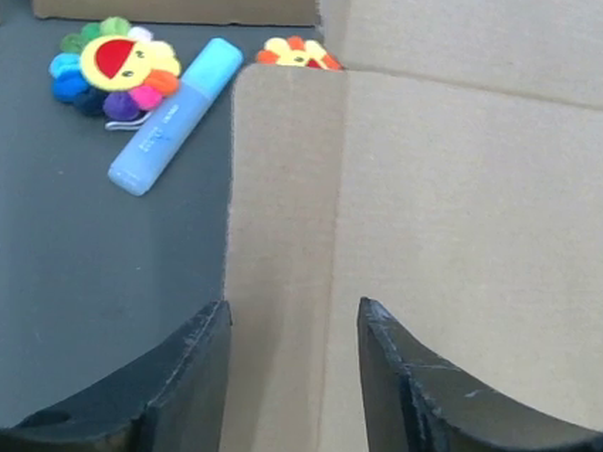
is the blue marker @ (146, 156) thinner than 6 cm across Yes
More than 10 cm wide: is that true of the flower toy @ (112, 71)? No
